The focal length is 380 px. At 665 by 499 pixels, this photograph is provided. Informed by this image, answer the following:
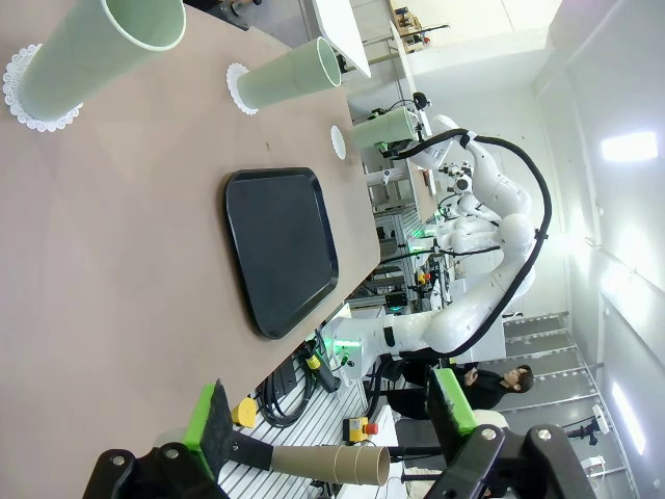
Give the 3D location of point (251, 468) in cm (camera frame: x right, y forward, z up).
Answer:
(-15.9, 66.3, -43.7)

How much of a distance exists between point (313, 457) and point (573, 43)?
4.407 meters

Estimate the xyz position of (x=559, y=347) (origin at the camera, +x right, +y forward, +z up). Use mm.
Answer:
(3169, 4433, -1330)

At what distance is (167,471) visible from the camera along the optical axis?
0.260ft

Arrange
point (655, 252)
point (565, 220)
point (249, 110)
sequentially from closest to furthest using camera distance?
point (249, 110)
point (655, 252)
point (565, 220)

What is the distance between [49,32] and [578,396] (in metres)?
4.857

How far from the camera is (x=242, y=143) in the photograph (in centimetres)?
57.7

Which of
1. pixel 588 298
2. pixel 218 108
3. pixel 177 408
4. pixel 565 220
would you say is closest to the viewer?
pixel 177 408

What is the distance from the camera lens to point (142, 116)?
0.388 metres

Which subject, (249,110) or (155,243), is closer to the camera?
(155,243)

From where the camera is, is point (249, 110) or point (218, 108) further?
point (249, 110)

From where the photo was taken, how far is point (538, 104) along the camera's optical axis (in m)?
4.430

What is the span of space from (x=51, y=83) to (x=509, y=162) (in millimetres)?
5428

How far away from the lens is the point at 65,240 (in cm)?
28.5

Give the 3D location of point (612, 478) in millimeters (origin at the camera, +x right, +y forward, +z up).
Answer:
(2715, 2375, -2187)

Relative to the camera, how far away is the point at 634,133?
241.1 cm

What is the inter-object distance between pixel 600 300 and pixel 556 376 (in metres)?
1.073

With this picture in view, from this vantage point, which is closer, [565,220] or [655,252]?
[655,252]

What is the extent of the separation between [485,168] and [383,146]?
304mm

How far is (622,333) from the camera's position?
312.9cm

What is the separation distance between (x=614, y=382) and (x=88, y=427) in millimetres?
4810

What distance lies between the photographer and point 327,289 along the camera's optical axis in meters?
0.772

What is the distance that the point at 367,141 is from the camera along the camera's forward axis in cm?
103.4
